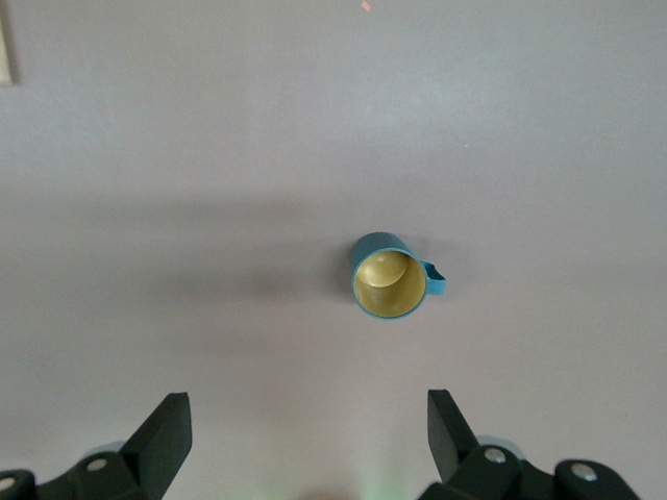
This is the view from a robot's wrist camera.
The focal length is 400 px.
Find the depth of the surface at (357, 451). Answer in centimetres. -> 59.5 centimeters
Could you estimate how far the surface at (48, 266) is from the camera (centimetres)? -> 52.4 centimeters
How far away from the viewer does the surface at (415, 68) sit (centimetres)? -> 45.7 centimeters
